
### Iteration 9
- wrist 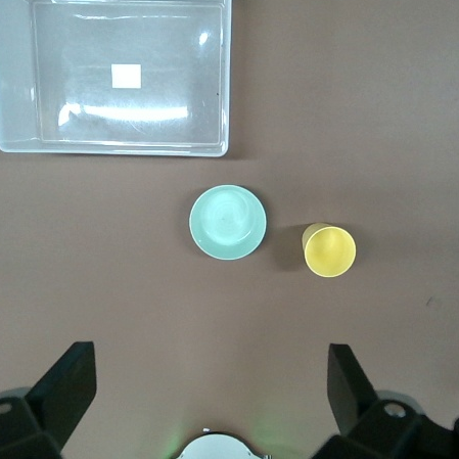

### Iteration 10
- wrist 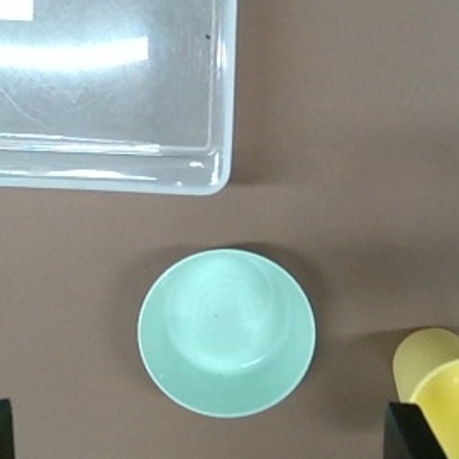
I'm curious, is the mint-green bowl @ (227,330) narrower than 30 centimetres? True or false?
true
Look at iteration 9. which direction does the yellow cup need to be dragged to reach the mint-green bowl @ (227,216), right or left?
left
